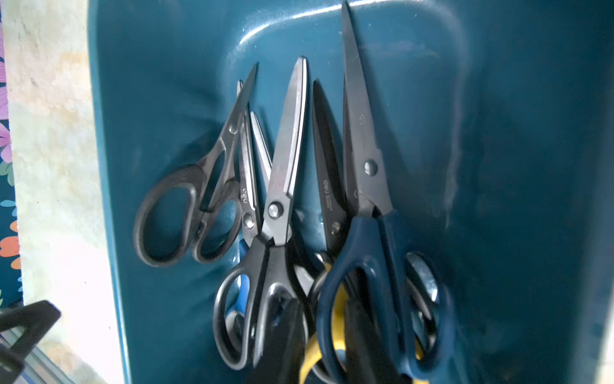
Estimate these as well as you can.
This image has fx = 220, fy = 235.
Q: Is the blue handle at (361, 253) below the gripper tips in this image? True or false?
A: false
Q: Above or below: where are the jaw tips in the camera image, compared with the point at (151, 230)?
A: below
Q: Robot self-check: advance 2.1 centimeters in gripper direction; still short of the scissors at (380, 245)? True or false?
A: false
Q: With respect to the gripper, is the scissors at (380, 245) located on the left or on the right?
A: right
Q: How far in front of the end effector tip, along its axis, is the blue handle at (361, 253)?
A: 0.7 centimeters
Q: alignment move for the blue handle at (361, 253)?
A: right: 1.9 centimeters; up: 2.5 centimeters
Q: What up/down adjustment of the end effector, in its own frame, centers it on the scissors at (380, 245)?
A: up: 2.6 centimeters
